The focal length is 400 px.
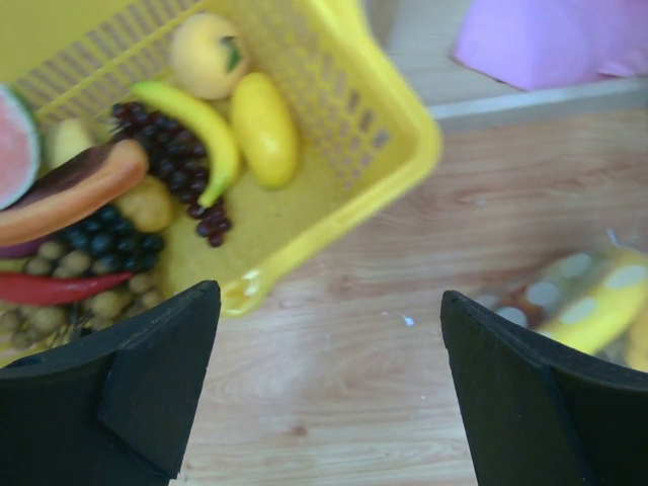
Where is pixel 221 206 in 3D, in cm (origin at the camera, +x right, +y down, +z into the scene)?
(-11.7, -4.4, 42.5)

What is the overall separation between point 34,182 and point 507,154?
51.3 centimetres

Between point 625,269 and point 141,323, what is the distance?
34.5cm

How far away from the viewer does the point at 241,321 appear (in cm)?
45.1

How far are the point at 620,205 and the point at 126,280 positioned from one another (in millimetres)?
552

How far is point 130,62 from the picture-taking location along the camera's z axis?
16.18 inches

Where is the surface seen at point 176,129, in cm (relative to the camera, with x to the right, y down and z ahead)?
(-16.5, -12.6, 42.3)

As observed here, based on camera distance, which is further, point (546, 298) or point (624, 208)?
point (624, 208)

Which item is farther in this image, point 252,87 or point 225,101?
point 225,101

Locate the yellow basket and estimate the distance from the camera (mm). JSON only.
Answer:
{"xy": [395, 132], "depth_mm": 236}

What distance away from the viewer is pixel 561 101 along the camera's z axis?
412mm

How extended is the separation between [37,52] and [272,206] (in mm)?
254

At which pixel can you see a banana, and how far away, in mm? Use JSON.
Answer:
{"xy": [197, 122], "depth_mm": 421}

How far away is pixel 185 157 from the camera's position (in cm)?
41.5

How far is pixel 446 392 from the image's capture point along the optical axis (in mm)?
441

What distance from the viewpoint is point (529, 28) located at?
17.99 inches

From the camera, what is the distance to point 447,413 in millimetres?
439

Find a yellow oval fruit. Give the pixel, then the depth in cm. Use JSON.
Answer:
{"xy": [265, 127], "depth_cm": 39.8}

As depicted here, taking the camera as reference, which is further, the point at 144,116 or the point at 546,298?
the point at 144,116

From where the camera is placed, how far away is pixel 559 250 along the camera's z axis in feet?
1.473
